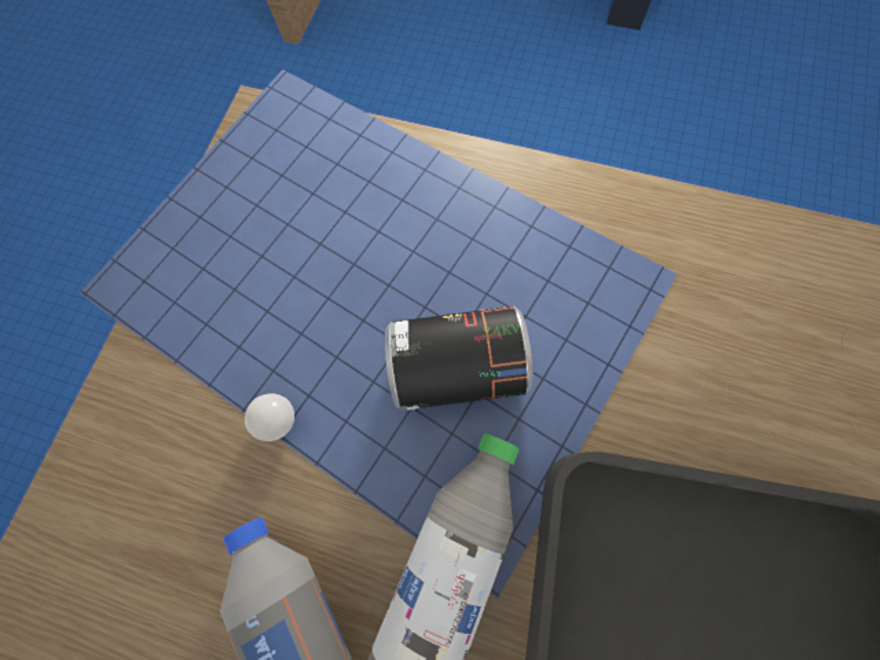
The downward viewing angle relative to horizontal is 73 degrees.
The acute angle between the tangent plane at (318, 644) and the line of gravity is 37 degrees.
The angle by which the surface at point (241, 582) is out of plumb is 54 degrees.
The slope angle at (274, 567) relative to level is 53 degrees.
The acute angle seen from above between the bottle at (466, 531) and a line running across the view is 66 degrees.
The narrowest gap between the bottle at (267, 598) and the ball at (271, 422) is 59 mm.
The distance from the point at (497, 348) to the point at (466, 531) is 131 mm.
